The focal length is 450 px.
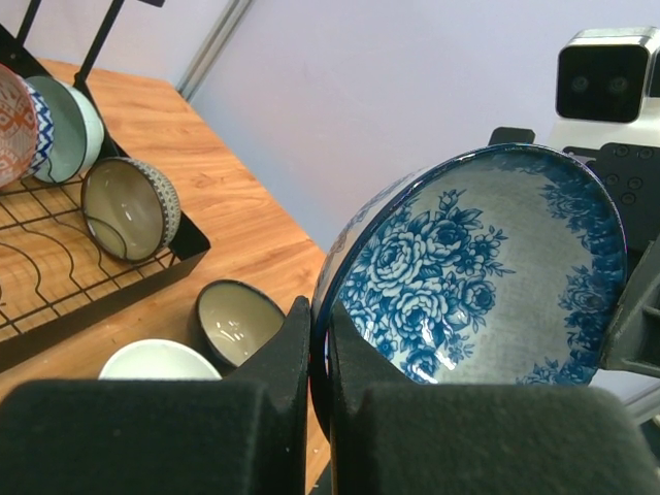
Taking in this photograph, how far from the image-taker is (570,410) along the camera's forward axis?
34mm

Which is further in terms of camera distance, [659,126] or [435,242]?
[659,126]

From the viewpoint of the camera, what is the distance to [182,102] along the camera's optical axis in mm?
892

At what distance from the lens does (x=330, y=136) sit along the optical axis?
2.824ft

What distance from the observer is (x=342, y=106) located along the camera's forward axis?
2.766ft

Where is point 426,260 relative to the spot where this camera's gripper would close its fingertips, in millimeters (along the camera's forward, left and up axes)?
(10, -38, 15)

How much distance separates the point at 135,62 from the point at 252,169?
291 mm

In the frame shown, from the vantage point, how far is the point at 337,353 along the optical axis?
0.319 feet

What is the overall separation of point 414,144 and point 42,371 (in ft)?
2.16

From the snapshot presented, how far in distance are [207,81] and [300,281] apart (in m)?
0.50

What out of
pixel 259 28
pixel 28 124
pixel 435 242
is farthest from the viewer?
pixel 259 28

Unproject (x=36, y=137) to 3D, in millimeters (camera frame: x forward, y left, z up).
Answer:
(398, 268, 100)

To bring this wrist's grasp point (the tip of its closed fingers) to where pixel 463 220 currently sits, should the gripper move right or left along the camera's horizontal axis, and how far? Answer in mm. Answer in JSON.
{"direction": "right", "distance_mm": 50}

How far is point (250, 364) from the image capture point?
0.09 metres

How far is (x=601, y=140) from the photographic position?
0.24 meters

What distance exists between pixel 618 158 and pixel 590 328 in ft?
0.34

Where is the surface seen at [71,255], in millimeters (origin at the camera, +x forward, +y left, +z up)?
(453, 268, -8)

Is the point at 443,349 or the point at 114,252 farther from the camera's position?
the point at 114,252

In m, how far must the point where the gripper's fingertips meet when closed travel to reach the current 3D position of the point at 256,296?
0.38

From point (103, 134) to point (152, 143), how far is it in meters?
0.22

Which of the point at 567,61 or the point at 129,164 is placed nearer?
the point at 567,61

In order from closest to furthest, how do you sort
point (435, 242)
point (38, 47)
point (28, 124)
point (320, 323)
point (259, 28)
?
1. point (320, 323)
2. point (435, 242)
3. point (28, 124)
4. point (38, 47)
5. point (259, 28)

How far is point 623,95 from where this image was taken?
22.9cm

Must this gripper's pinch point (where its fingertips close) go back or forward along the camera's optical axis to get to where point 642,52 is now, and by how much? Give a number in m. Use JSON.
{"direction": "forward", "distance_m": 0.065}

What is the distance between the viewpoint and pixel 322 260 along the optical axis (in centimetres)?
82.7

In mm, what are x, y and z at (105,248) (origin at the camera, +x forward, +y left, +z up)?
(477, 244, -1)
